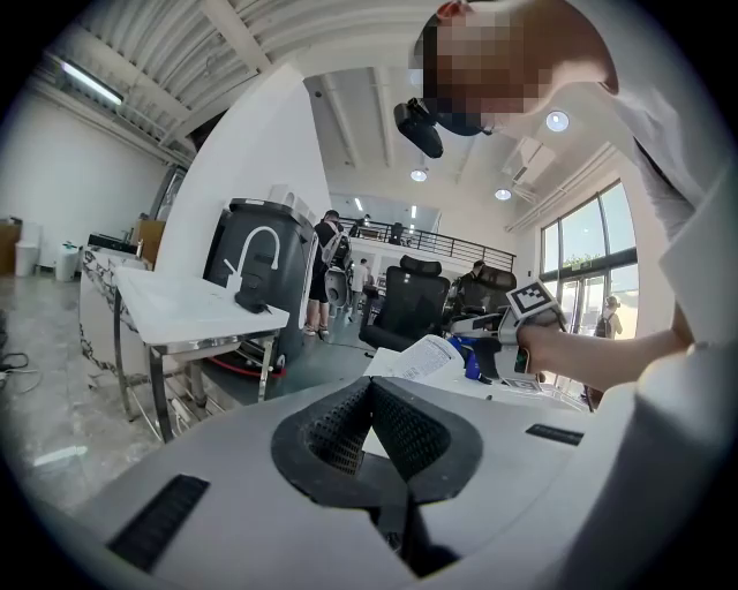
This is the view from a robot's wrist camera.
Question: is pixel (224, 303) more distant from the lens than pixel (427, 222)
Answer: nope

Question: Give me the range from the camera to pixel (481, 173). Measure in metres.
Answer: 5.10m

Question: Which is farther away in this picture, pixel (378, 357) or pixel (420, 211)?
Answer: pixel (420, 211)

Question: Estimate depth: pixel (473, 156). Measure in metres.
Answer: 4.54m

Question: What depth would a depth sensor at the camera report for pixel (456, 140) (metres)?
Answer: 4.24m

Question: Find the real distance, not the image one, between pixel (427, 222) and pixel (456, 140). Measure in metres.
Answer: 3.50m

